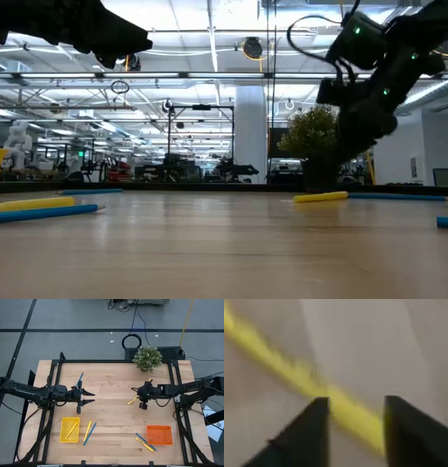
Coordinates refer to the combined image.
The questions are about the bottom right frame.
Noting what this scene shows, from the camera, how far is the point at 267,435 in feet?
0.481

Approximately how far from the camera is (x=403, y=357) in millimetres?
159

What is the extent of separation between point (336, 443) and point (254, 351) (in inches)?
1.99

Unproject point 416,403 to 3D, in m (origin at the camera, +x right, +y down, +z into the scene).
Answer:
(0.034, 0.008, 0.157)

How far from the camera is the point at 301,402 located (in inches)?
5.93

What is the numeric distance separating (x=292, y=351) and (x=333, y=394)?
0.025 m

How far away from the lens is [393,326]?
0.528 ft

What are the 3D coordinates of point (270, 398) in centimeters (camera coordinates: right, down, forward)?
(-2.7, 0.6, 14.9)

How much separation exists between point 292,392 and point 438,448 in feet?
0.283

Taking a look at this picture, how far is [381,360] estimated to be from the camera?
6.21 inches

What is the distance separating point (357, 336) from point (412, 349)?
0.025m

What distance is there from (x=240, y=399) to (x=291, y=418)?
0.022 m

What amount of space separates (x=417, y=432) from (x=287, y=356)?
3.32 inches

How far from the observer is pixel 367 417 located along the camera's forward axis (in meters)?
0.152

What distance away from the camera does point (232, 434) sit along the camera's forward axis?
145 mm

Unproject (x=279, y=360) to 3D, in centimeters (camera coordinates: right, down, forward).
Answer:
(-2.4, -0.9, 15.2)

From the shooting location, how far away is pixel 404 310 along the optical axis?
163mm

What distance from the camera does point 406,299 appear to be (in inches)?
6.45
